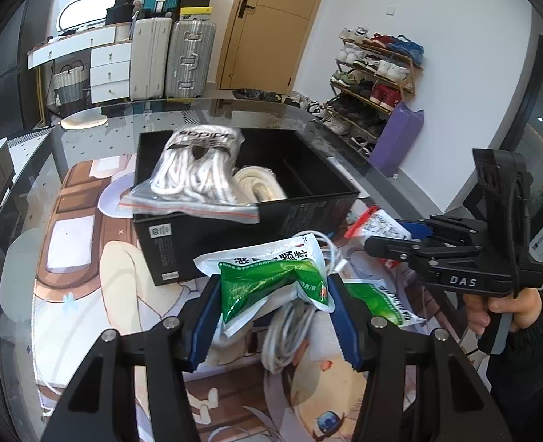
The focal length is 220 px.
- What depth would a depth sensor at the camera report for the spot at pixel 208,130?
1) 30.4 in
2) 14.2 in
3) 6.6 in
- 3) 6.6 in
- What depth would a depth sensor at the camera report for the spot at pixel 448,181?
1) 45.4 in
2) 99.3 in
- 1) 45.4 in
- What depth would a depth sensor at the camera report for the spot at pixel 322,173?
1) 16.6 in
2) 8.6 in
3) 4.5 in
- 2) 8.6 in
